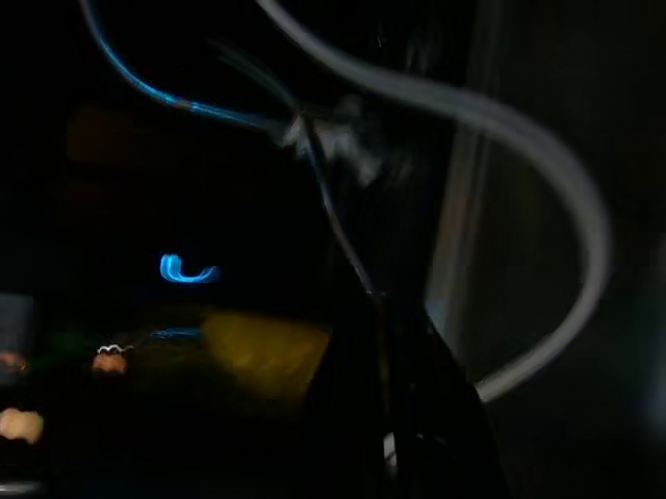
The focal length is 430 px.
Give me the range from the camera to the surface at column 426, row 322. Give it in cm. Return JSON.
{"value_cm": 9}
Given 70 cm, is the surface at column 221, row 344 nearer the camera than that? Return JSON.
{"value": true}
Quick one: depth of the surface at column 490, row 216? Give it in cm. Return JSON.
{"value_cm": 36}
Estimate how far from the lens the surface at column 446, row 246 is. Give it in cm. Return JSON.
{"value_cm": 36}
